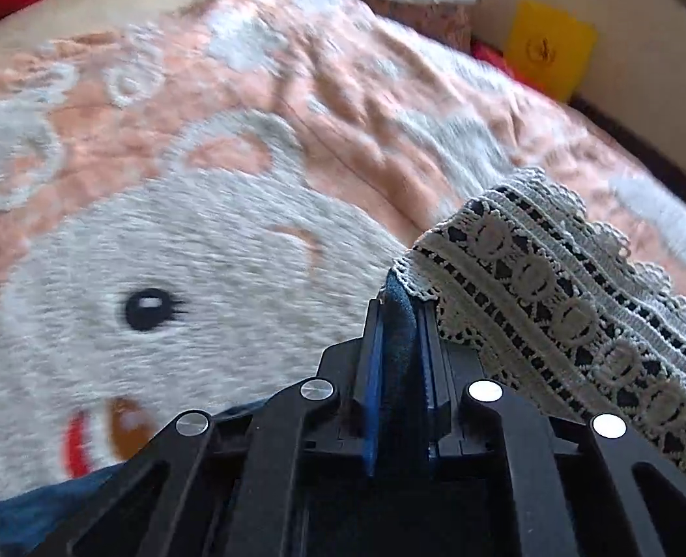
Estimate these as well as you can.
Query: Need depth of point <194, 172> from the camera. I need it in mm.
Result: 241 millimeters.
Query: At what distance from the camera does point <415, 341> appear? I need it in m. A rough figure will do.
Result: 0.11 meters.
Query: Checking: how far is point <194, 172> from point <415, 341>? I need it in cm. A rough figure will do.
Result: 20 centimeters.
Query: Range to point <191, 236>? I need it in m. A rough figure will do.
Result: 0.21 meters.
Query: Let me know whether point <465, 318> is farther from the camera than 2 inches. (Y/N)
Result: Y.
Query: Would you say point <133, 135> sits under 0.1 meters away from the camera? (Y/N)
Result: N.
